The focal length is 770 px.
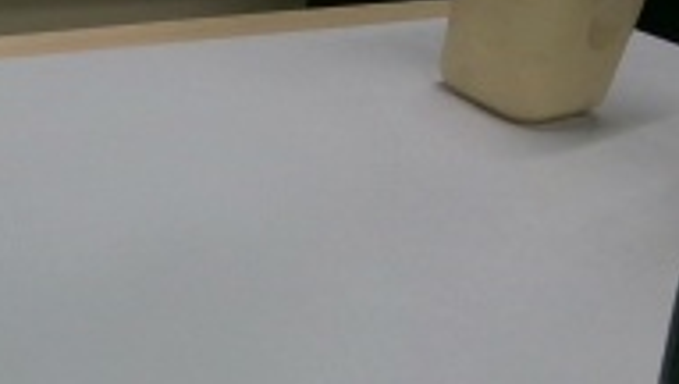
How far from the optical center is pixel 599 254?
348mm

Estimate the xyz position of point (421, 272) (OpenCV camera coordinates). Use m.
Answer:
(0.030, 0.032, 0.308)

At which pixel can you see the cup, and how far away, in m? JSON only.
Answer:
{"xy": [552, 5], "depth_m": 0.430}

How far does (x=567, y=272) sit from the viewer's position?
1.078 ft

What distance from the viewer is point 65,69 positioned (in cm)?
42.3

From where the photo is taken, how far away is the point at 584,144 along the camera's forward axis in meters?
0.457

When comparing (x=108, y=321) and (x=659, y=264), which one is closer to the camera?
(x=108, y=321)

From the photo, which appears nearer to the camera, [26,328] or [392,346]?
[26,328]

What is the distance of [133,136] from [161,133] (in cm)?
1.5

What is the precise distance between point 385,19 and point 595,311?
0.431 m

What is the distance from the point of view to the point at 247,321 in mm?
259

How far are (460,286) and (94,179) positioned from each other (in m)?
0.158

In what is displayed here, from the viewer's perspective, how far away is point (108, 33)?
54.9 cm

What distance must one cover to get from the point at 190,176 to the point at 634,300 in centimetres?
18.9

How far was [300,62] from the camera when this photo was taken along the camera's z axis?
0.499m

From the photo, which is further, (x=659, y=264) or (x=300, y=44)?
(x=300, y=44)

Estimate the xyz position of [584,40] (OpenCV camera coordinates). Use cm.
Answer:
(12.8, -8.0, 44.5)

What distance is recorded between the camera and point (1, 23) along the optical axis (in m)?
1.496
